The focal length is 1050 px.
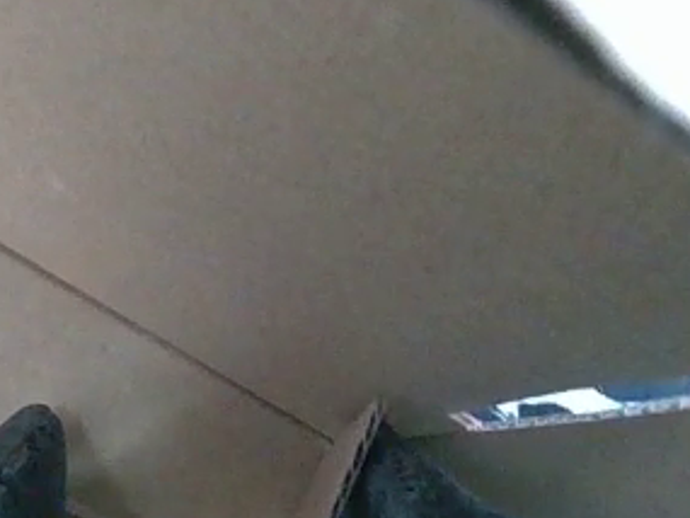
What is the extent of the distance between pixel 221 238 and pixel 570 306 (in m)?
0.041

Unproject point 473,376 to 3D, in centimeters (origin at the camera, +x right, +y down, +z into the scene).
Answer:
(1.6, 1.5, 13.3)

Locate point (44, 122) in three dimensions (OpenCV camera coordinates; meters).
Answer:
(-0.034, -0.016, 0.118)

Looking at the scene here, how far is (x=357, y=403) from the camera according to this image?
150 mm

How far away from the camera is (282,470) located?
16.2cm

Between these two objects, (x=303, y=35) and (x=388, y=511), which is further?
(x=388, y=511)

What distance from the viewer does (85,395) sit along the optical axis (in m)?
0.151

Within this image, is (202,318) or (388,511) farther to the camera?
(202,318)

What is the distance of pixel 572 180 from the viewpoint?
10.1cm

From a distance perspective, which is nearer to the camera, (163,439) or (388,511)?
(388,511)

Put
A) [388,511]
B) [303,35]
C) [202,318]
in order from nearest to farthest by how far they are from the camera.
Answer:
[303,35] → [388,511] → [202,318]

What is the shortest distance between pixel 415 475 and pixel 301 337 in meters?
0.029

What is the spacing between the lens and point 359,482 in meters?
0.142

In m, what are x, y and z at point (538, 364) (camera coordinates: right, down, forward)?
(0.022, 0.012, 0.126)

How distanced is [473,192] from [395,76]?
0.016m

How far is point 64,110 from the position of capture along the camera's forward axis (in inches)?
4.51

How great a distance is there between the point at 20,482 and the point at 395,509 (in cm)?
4.3

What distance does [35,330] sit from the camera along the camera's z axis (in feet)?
0.494

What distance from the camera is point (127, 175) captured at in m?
0.121

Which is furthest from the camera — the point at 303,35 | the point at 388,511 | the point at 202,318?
the point at 202,318

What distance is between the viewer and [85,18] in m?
0.101

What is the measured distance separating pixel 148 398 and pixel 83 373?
0.011m

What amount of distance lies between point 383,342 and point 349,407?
0.022m
